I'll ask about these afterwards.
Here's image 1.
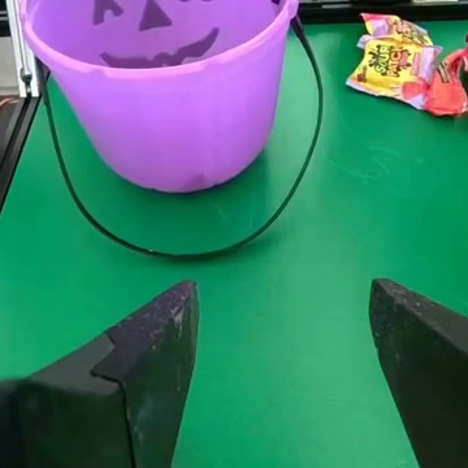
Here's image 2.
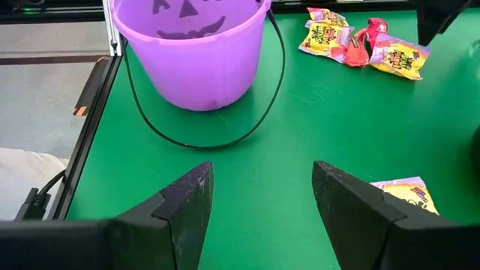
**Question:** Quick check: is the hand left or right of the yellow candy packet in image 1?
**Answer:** left

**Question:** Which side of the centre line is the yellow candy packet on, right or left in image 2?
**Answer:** right

